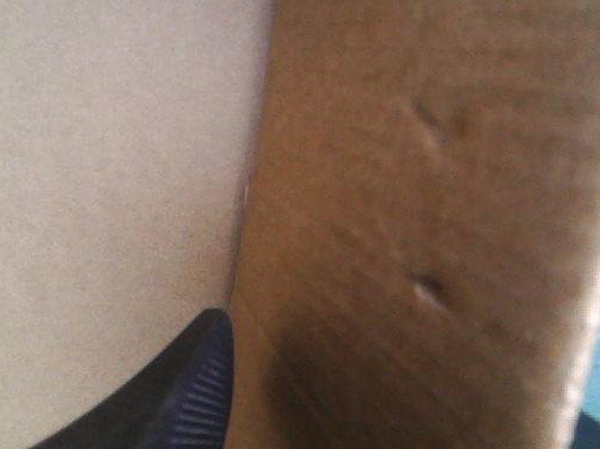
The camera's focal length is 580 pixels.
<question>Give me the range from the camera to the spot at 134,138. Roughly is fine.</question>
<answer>The depth is 16 cm.</answer>
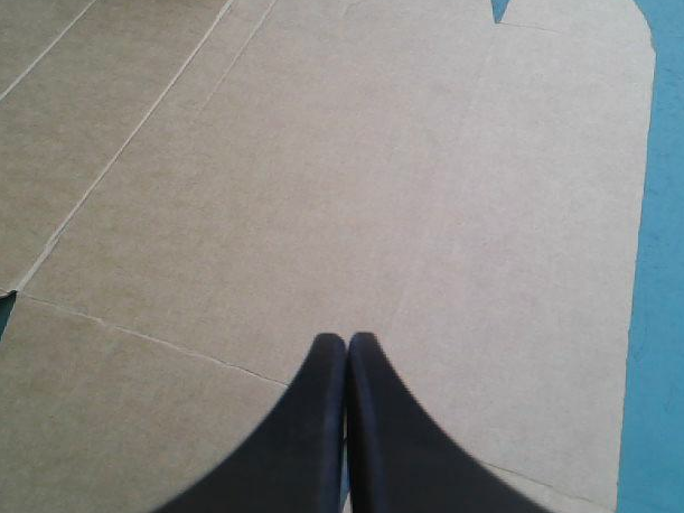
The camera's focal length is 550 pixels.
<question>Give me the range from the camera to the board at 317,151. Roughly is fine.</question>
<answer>The depth is 32 cm.</answer>
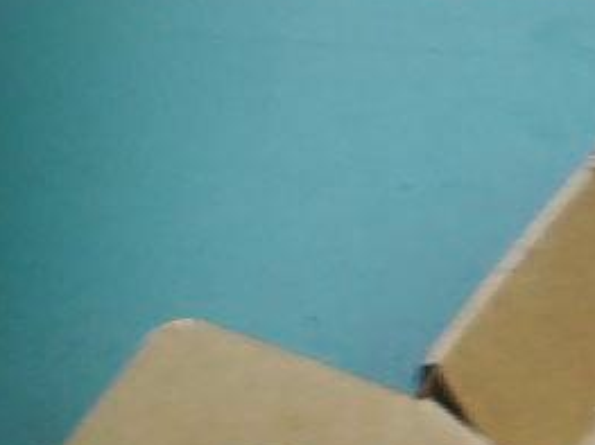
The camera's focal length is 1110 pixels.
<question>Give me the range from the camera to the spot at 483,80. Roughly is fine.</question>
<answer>The depth is 57 cm.</answer>
